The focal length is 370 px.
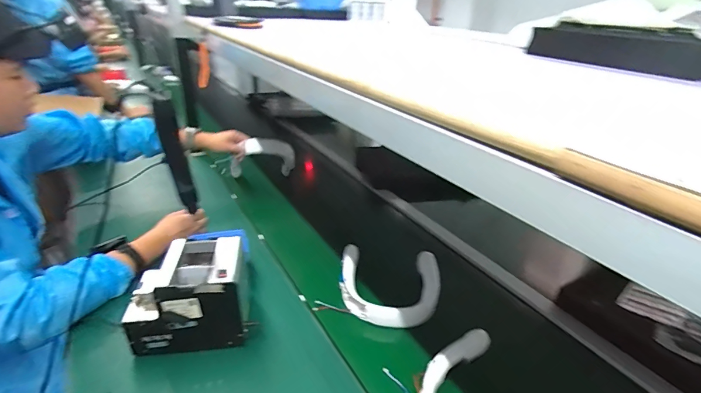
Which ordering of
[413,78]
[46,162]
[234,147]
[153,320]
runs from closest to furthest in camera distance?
[153,320]
[46,162]
[234,147]
[413,78]

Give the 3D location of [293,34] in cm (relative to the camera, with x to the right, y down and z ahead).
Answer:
(-23.8, -67.4, 155.6)

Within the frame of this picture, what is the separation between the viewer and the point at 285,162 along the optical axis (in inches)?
48.99

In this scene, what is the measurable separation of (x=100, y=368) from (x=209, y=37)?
0.83 m

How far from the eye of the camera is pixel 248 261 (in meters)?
0.78

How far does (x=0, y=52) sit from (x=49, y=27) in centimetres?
11.1

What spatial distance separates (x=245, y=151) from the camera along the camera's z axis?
44.10 inches

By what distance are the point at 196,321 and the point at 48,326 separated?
251 millimetres

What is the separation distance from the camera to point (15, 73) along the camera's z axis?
1.908 ft

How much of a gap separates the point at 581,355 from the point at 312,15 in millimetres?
1482

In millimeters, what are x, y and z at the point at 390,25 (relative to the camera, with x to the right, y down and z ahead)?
(172, -753, 1657)

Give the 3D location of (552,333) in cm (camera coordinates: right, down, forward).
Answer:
(42.0, 28.5, 78.7)

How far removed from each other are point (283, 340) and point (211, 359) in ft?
0.40

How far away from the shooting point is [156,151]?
103.7 cm

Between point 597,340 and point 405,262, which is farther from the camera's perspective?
point 405,262

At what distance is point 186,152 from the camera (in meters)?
1.07

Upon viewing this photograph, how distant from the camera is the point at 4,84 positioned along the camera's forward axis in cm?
59.2

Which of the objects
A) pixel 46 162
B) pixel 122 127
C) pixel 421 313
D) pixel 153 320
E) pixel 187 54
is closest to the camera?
pixel 153 320

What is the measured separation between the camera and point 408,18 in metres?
1.65

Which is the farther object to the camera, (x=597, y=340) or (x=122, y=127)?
(x=122, y=127)

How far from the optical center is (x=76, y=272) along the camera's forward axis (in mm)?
662

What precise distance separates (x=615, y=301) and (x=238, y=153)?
39.71 inches
